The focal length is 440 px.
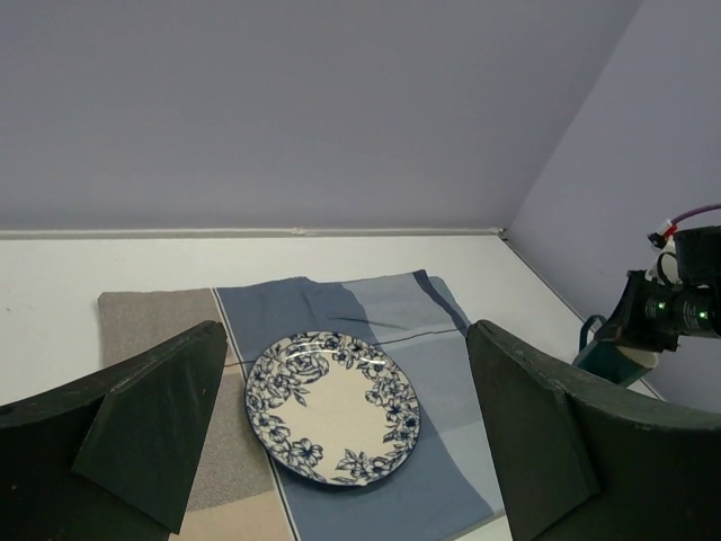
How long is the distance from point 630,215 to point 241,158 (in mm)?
718

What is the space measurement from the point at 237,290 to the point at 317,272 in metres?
0.15

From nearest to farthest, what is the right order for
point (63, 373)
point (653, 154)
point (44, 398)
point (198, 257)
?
point (44, 398) < point (63, 373) < point (198, 257) < point (653, 154)

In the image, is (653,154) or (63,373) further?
(653,154)

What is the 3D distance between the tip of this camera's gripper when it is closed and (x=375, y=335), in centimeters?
51.2

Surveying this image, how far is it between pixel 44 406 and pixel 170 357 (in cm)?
3.3

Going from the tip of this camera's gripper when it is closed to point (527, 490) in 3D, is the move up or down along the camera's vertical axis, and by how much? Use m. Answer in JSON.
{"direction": "down", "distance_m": 0.031}

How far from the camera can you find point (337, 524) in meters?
0.43

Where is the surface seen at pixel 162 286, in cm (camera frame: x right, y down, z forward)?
(-27.8, 1.4, 60.8)

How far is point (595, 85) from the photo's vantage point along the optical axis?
87.8 centimetres

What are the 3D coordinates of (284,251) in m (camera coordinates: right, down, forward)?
(-0.135, -0.043, 0.753)

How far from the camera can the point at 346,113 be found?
70.7cm

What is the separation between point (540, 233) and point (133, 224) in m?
0.84

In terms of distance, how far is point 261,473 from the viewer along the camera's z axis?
44.9 cm

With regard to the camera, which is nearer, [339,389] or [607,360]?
[339,389]

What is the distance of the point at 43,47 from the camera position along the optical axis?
49.7cm

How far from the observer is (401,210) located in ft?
2.98

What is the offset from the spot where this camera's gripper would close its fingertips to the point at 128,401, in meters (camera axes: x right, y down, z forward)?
(-0.042, 0.009, -0.060)

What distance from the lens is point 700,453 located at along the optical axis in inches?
1.88

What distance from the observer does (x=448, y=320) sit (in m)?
0.73

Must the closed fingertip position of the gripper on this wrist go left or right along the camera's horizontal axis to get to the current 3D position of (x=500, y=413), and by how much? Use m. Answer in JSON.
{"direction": "right", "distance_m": 0.042}

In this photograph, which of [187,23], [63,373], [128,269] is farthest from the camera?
[128,269]

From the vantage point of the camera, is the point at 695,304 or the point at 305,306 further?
the point at 305,306

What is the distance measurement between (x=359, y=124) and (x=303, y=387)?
438 millimetres

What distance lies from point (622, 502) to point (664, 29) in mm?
972

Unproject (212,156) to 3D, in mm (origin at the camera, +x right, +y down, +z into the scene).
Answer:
(-229, -183, 666)

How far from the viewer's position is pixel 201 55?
1.858ft
